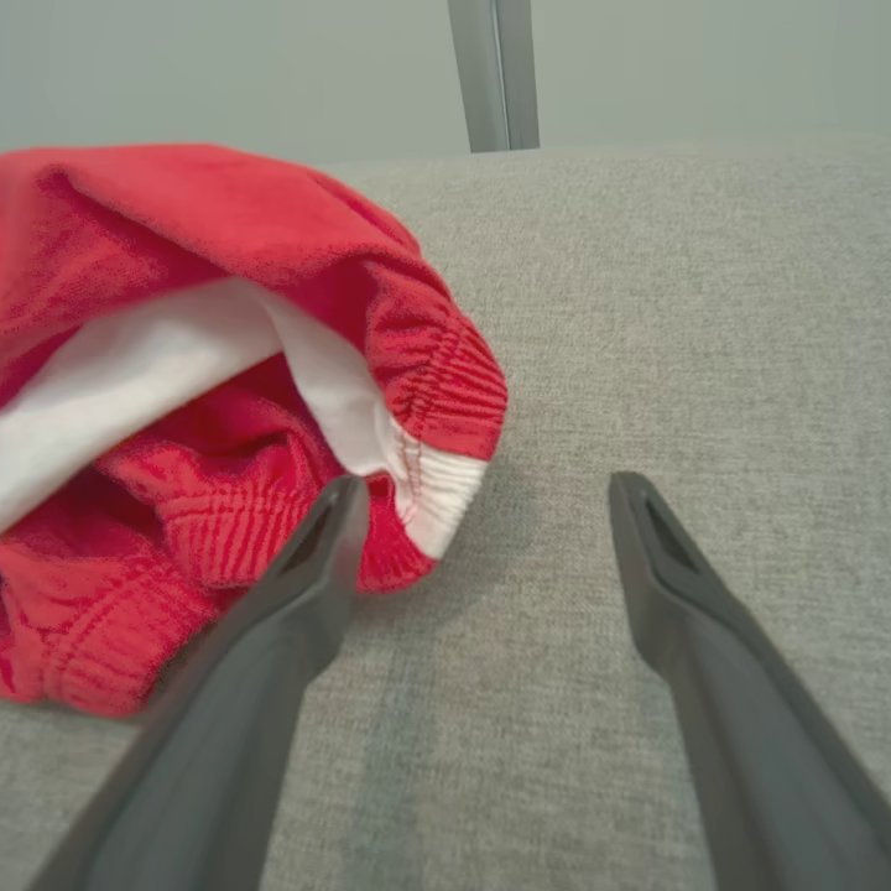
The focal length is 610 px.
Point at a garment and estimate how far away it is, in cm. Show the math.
Location: (22, 418)
Endpoints: (86, 150), (91, 711)
Span in pixels = √((91 − 86)² + (711 − 150)²) = 561 px
Real span ≈ 10.1 cm
Depth = focal length × real span / span in pixels = 610 × 10.1 / 561 = 11.0 cm
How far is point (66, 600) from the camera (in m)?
0.114
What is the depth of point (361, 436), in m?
0.124
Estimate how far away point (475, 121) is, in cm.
58.6
